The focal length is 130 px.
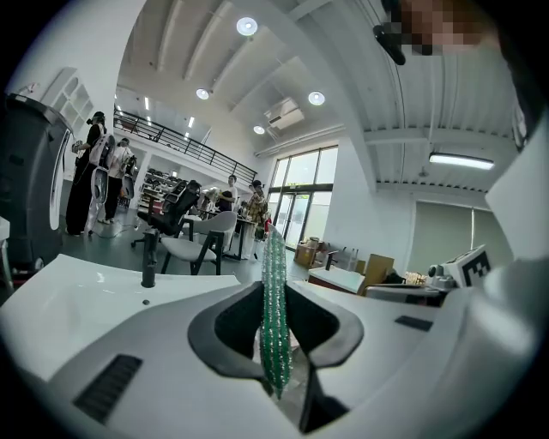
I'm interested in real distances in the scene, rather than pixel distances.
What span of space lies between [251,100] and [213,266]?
554.1cm

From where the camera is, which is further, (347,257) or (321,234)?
(321,234)

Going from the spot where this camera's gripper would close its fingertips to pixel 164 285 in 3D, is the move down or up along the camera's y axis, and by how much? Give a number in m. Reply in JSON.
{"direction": "down", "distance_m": 0.163}

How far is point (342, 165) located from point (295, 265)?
10.781ft

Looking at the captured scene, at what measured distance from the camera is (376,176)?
8.581ft

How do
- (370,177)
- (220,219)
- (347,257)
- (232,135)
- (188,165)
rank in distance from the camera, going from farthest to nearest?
(232,135) > (188,165) > (347,257) > (370,177) > (220,219)

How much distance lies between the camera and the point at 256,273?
1.866 metres

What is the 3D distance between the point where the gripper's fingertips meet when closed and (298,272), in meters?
2.604

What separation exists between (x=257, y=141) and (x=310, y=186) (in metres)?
3.854

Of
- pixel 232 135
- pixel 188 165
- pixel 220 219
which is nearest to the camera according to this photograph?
pixel 220 219

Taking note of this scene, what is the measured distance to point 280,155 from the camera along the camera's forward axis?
565.5cm

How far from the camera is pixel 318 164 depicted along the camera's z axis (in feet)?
14.598

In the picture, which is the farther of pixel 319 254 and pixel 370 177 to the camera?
pixel 319 254

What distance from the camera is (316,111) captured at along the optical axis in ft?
12.240

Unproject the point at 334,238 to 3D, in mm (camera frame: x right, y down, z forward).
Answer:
(1713, 571, 3349)

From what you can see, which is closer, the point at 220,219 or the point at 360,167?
the point at 220,219

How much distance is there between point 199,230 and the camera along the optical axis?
3.585ft

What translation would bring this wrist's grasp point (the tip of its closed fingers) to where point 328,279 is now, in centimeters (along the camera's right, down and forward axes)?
(41.4, 41.3, 76.6)

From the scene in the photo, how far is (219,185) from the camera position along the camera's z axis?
5486 mm

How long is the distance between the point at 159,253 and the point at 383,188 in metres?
4.732

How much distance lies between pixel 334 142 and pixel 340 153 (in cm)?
69.2

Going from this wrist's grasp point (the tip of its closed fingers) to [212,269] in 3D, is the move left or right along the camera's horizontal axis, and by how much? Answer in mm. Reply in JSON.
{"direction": "left", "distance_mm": 815}

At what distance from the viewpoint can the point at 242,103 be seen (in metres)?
3.979

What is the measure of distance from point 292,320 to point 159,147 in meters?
5.820

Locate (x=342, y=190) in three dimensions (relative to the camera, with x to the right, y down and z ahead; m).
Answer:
(2.051, -0.809, 3.494)

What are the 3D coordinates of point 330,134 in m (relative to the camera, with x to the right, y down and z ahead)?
(2.116, -3.089, 4.023)

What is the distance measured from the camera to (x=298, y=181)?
4.945 meters
